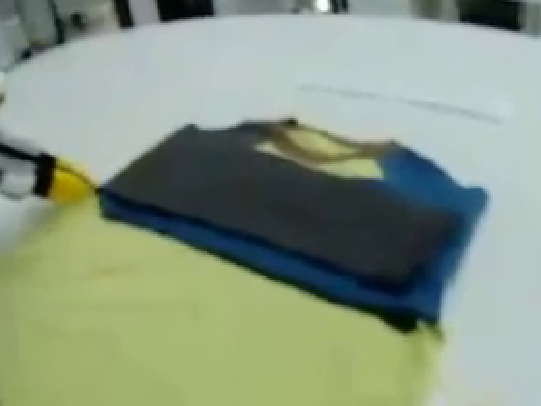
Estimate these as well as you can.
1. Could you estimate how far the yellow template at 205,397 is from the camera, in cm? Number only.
19.5
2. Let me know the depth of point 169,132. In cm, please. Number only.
50.2
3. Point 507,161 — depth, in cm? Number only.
35.6
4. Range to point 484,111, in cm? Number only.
45.7
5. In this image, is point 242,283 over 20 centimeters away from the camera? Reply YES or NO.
YES
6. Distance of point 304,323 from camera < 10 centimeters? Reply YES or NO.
NO
